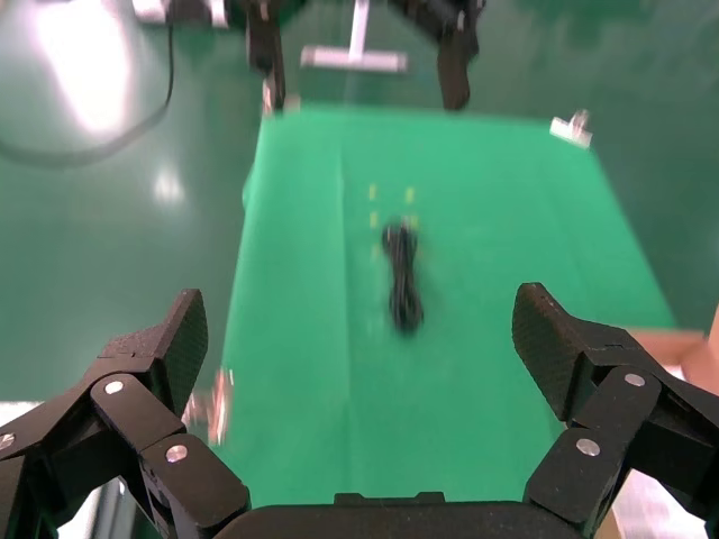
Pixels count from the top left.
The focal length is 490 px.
what's the real distance the point at 522,268 to the point at 264,331
No need to be exact. Say it as you would aloud.
Three hundred sixty-eight millimetres
what's the real distance the point at 303,290 to the point at 584,279
No need to be exact. Say it as you would aloud.
Three hundred ninety-one millimetres
what's the real distance the point at 343,385 to the point at 656,466
No need to be exact. Say it as you would aloud.
Four hundred sixty-three millimetres
Please tell me the depth of the point at 303,290 as seen from the camera. No need to be exact. Say it as you would aloud.
Six hundred twenty-two millimetres
The point at 343,385 vs the point at 656,466: how much deeper into the scene is the first? No need to be exact. Say it as you would aloud.
Four hundred forty-seven millimetres
